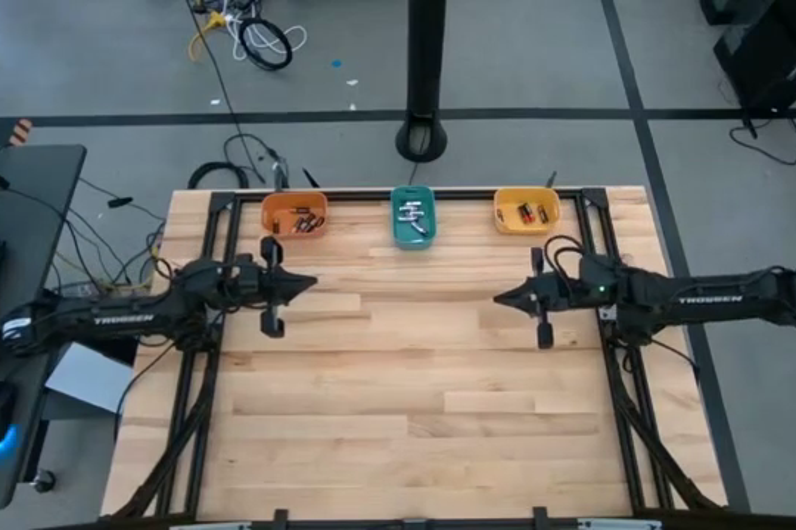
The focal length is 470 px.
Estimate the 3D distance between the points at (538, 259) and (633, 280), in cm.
16.3
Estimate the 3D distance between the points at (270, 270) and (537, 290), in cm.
50.2
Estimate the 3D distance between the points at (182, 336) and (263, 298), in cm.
19.6
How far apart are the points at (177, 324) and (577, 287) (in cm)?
73.3
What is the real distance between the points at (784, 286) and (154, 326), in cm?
110.9
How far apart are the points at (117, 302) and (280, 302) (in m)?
0.272
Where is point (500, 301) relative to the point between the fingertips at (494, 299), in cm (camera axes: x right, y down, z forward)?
0.9, 0.2, -1.1
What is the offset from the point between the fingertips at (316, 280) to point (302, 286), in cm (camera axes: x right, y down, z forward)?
-2.2, 1.0, -1.0
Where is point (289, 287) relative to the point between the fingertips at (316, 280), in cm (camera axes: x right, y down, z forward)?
-4.6, 1.3, -1.4
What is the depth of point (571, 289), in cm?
84.3
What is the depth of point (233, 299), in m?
0.861
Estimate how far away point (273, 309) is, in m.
0.859
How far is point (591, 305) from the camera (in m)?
0.844
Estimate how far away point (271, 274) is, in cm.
88.5
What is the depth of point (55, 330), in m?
0.754
